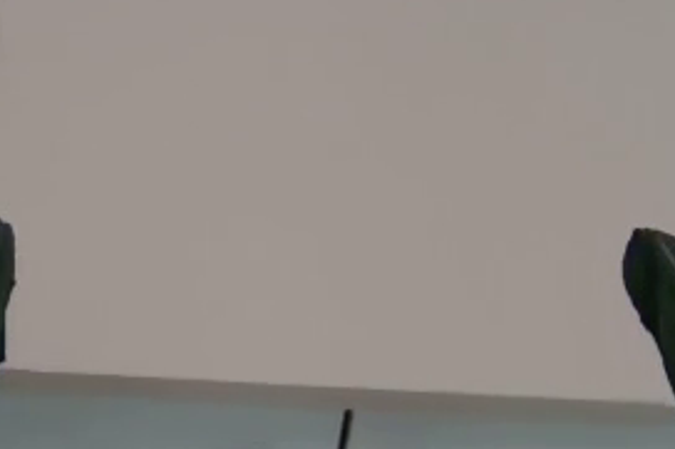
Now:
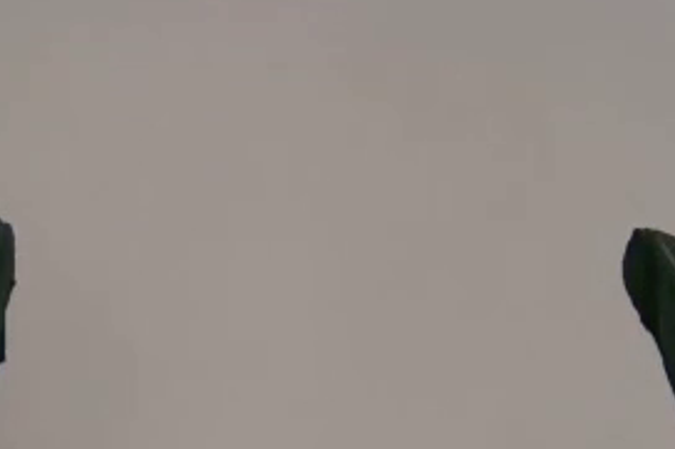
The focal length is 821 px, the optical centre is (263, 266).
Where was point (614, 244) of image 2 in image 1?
[597, 172]
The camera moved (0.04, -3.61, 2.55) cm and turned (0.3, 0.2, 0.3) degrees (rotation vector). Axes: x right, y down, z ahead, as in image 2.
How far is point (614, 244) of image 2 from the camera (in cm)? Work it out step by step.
Same point in image 1: (597, 172)
Lens distortion: small
Corrected for the turn = (597, 172) rotated by (-0.3, -0.2, -0.3) degrees = (593, 175)
Disparity in y = 175 - 244 = -69 px
Pixels from centre = 175 - 266 = -91 px
Depth = (focal length · move down - pixels from centre · move ahead) / disparity = (821 · (-3.61) - (-91) · 2.55) / (-69) = (-2963.81 - (-232.05)) / (-69) = -2731.76 / (-69) = 39.6 cm
